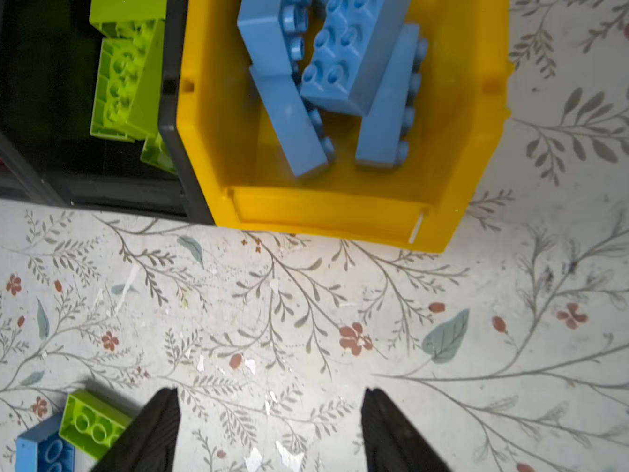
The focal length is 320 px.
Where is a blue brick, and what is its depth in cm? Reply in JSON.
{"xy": [367, 9], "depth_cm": 14.0}
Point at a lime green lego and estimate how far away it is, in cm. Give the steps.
Location: (92, 427)
Edge pixels: (76, 447), (103, 402)
Span in pixels = √((103 - 76)² + (447 - 402)²) = 52 px
Actual span ≈ 3.7 cm
Distance = focal length · actual span / span in pixels = 320 · 3.7 / 52 = 22.8 cm
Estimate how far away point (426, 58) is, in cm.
17.2
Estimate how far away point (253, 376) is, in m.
0.208
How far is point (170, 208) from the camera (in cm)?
18.7
